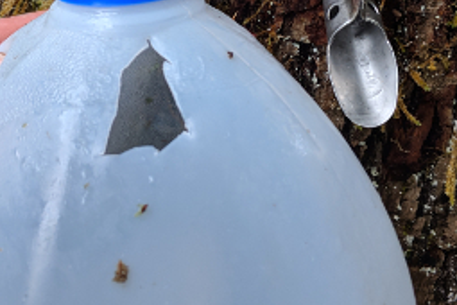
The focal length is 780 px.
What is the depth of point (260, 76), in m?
0.245
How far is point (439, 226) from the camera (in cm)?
34.0
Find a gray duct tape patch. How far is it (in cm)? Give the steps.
Position in the image: (144, 106)
Edge pixels: (137, 148), (151, 45)
Apparent size = sqrt((151 - 137)^2 + (148 - 45)^2) = 104 px
Actual size: about 3.0 cm
Distance from the camera = focal length * actual size / apparent size = 780 * 3.0 / 104 = 22.5 cm
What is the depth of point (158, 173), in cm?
22.5
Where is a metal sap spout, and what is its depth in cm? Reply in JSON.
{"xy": [357, 42], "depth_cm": 28.0}
